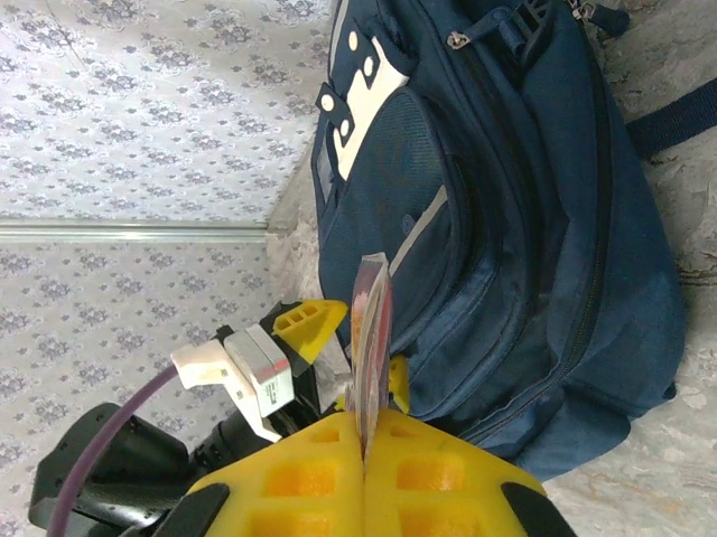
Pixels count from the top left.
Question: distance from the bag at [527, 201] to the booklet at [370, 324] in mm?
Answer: Around 172 millimetres

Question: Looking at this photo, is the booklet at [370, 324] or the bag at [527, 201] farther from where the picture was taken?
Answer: The bag

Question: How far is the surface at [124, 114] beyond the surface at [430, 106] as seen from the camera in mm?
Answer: Around 378 millimetres

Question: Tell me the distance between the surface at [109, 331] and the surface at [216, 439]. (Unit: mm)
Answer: Around 679 millimetres

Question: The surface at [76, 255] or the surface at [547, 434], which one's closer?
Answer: The surface at [547, 434]

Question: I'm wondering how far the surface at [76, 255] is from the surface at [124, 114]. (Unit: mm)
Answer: Around 391 millimetres

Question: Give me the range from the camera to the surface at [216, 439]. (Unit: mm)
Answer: Around 308 millimetres

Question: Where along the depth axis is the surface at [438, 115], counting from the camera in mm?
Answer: Around 254 millimetres

